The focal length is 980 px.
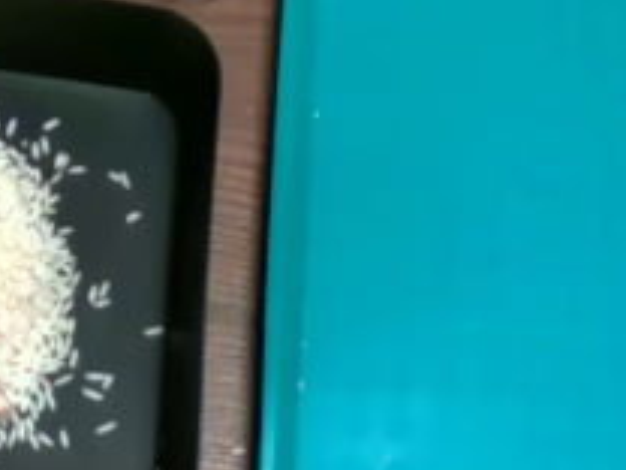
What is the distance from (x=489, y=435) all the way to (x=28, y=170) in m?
0.192

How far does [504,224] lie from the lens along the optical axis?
0.395 metres

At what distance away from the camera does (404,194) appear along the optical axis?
0.389 metres

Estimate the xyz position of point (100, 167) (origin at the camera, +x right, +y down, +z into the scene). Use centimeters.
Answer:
(-7.6, -2.4, 36.2)

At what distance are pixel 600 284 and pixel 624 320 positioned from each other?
0.017 metres

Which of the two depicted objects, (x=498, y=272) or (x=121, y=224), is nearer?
(x=121, y=224)

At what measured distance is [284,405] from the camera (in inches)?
13.22

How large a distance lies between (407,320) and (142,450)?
0.110m

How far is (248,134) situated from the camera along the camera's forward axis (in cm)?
38.6

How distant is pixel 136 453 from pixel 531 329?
158 mm

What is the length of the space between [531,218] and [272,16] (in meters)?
0.134

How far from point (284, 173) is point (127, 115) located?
0.062 meters

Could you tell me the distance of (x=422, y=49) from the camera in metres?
0.420

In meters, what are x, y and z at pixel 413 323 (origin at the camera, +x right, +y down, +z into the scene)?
(0.038, 0.034, 0.367)

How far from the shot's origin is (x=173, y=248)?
355mm

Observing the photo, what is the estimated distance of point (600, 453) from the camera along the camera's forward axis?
36.3cm

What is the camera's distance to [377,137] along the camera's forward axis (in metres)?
0.397

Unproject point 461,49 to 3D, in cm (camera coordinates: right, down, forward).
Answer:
(6.4, -7.8, 42.5)

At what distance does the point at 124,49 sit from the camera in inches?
14.25
